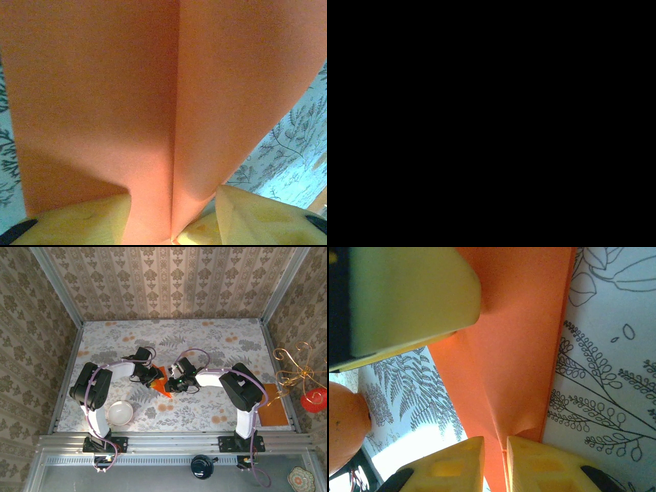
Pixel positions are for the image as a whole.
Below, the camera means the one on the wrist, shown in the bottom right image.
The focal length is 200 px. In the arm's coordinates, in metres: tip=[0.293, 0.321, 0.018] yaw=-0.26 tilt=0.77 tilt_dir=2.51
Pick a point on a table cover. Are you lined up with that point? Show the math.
Table cover: at (615, 374)
Where the gripper would land if lowered straight down: (500, 442)
Gap right in the image: about 0.045 m
Gap up in the image: about 0.039 m
Image right, in the arm's axes = (cos(yaw), sin(yaw)) = (cos(-0.26), sin(-0.26)) = (0.966, -0.257)
Image up, in the arm's axes = (-sin(yaw), cos(yaw)) = (0.257, 0.966)
Move = gap right * image right + gap up * image up = 0.045 * (0.966, -0.257) + 0.039 * (0.257, 0.966) = (0.053, 0.026) m
Goal = tip + move = (0.293, 0.321) + (0.053, 0.026) = (0.346, 0.347) m
Distance to move = sqrt(0.053^2 + 0.026^2) = 0.059 m
Lined up (within 0.02 m)? 0.059 >= 0.02, so no
